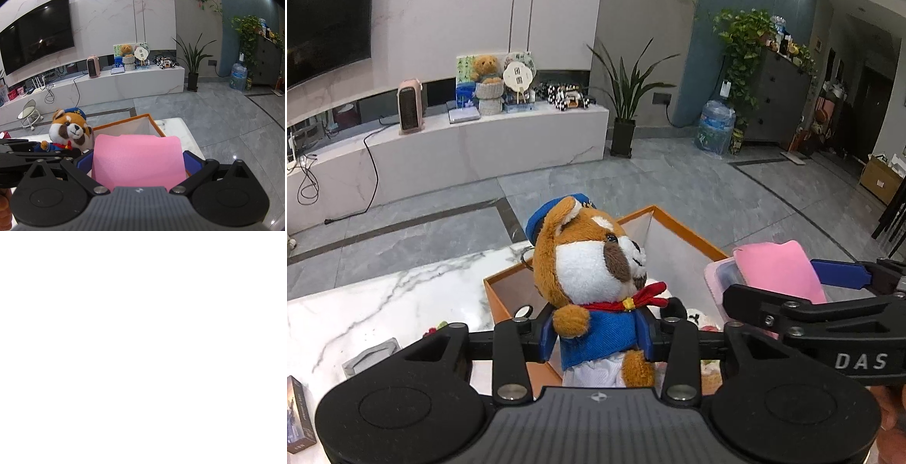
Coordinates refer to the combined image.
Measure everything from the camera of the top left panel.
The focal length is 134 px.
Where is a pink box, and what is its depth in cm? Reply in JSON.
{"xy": [138, 160], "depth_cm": 12.1}
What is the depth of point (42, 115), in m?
1.374
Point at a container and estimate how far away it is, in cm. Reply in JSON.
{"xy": [125, 124], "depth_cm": 32.0}
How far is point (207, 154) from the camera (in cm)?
81.0
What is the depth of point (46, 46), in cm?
108.3
